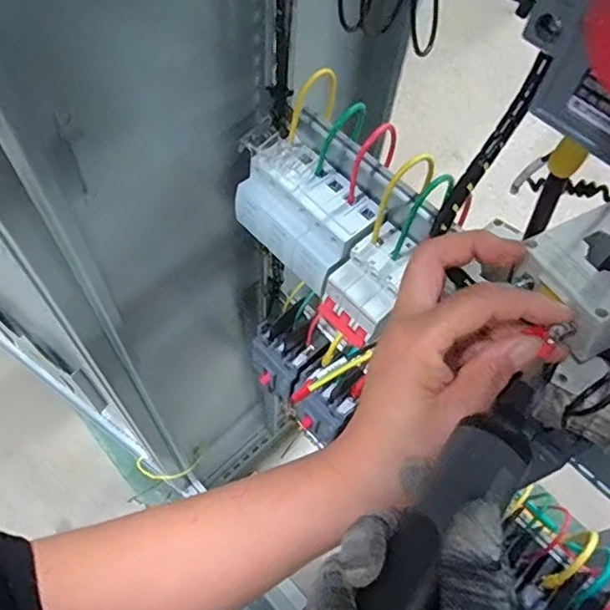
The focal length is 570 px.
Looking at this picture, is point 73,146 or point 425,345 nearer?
point 425,345

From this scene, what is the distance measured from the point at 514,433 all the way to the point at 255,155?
307 mm

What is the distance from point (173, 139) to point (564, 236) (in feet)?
1.056

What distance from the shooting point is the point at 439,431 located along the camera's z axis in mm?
271

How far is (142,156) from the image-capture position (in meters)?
0.462

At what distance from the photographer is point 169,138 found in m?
0.471

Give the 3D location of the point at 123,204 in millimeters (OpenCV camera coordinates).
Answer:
(-157, -87, 488)

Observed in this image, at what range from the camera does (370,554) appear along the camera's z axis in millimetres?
221

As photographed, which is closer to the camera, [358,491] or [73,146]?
[358,491]

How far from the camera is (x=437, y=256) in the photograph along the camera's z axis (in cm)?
29.7

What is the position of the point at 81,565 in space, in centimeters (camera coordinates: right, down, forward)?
(-11.6, 13.5, 29.3)

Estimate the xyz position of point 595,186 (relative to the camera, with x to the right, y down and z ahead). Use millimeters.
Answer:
(161, -66, 314)

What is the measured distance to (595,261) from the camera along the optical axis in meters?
0.290

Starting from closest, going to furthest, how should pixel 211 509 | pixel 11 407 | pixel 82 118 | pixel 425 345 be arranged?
pixel 425 345, pixel 211 509, pixel 82 118, pixel 11 407

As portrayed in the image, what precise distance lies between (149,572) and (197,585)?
0.082ft

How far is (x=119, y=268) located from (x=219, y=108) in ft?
0.590

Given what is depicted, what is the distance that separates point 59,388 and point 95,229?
0.735 meters

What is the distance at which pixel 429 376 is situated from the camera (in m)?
0.273

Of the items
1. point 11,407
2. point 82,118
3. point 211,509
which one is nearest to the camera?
point 211,509

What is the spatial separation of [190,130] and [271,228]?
0.367ft

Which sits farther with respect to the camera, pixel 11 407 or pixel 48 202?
pixel 11 407

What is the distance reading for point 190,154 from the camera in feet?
1.658

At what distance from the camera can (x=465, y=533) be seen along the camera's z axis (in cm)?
21.0
